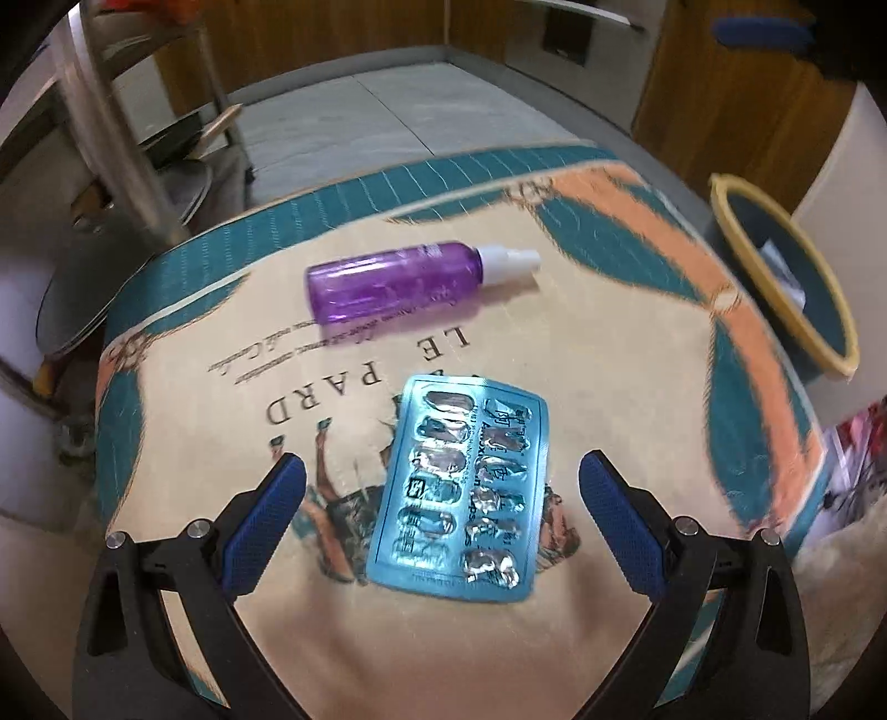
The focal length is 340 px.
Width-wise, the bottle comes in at 3.0 cm.
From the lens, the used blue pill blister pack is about 12.9 cm away.
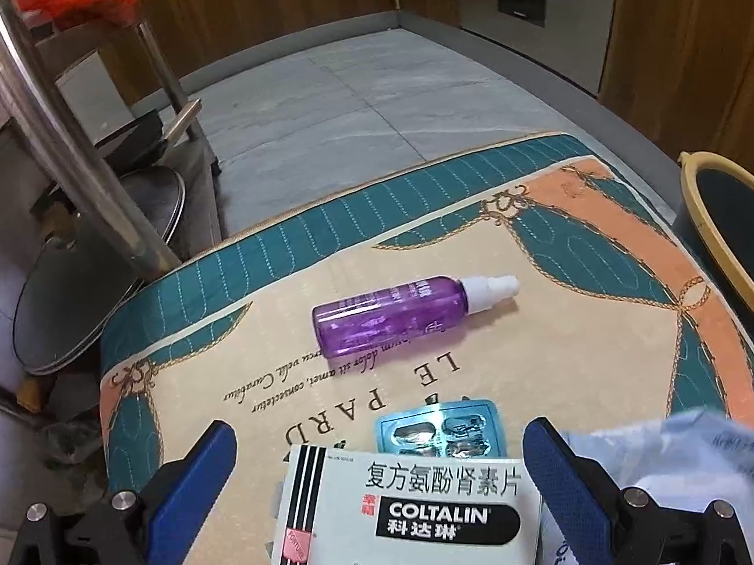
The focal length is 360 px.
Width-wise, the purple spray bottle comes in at 3.0 cm.
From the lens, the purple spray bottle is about 19.9 cm away.
